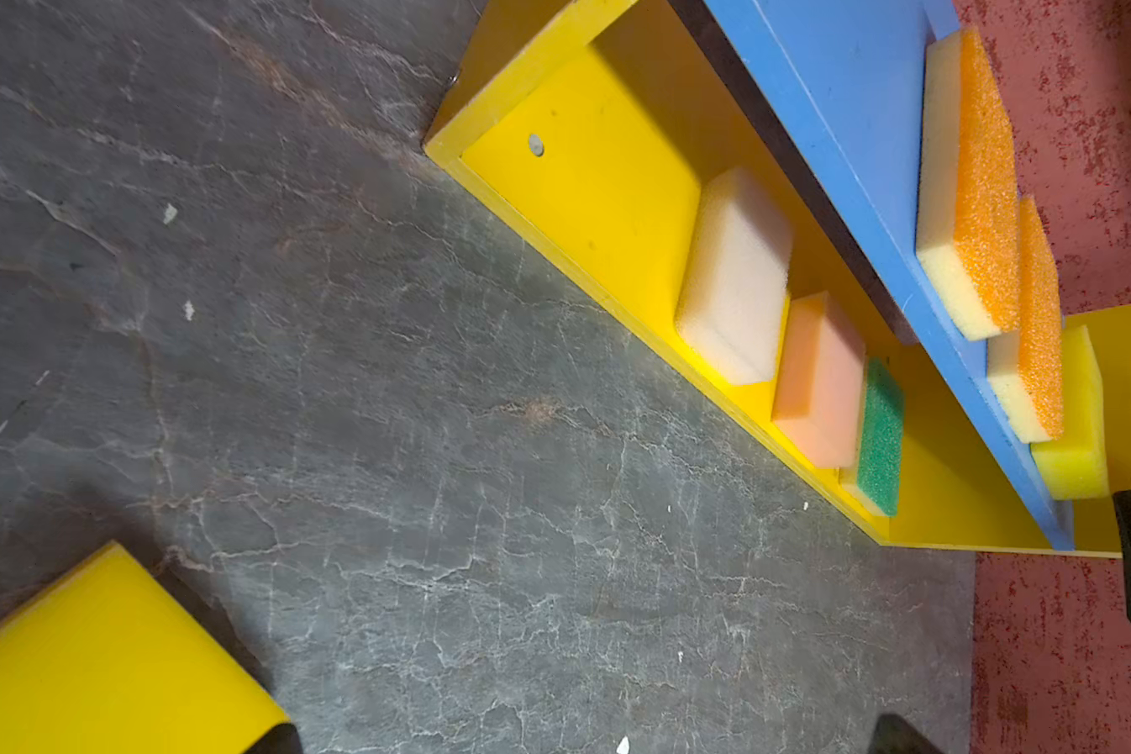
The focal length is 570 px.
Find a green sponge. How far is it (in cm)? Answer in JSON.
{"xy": [881, 437], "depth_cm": 48.2}
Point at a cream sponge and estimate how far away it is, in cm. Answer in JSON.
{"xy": [735, 274], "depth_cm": 33.6}
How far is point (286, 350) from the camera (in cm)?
20.3
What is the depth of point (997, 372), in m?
0.29
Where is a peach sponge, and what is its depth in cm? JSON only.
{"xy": [818, 382], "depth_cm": 39.2}
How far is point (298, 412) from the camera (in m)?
0.20
